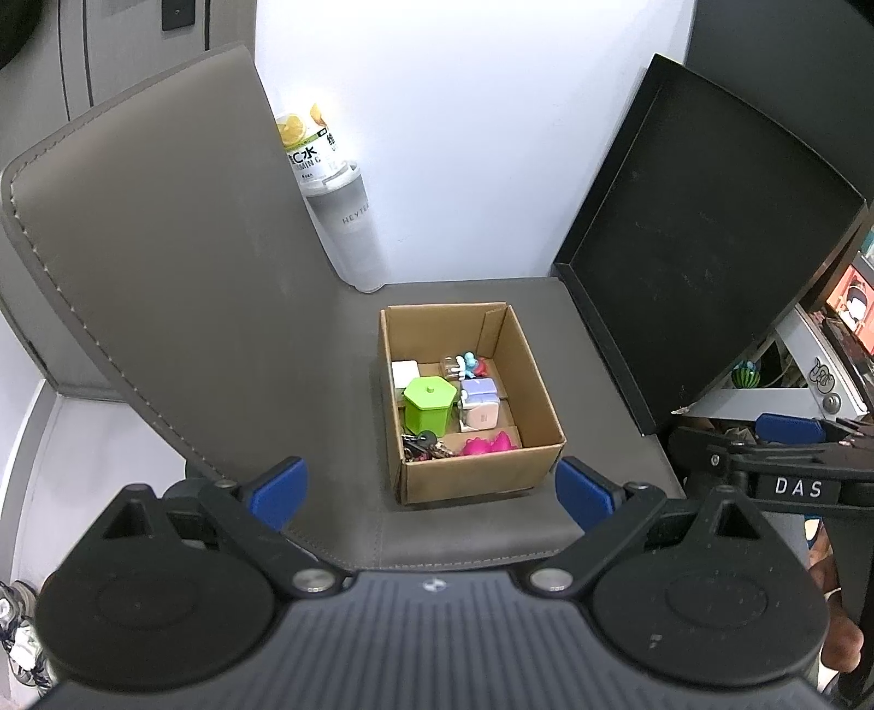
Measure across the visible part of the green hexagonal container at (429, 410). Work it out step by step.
Real span ≈ 6.4 cm
Edge pixels: (423, 431), (433, 376)
Span in pixels = √((433 - 423)² + (431 - 376)²) = 56 px
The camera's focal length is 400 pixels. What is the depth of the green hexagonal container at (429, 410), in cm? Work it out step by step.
Depth = focal length × real span / span in pixels = 400 × 6.4 / 56 = 45.7 cm
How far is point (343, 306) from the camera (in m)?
0.584
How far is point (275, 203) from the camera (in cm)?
38.6
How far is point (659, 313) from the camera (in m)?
0.511
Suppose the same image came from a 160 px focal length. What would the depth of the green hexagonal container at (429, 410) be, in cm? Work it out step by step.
Depth = focal length × real span / span in pixels = 160 × 6.4 / 56 = 18.3 cm
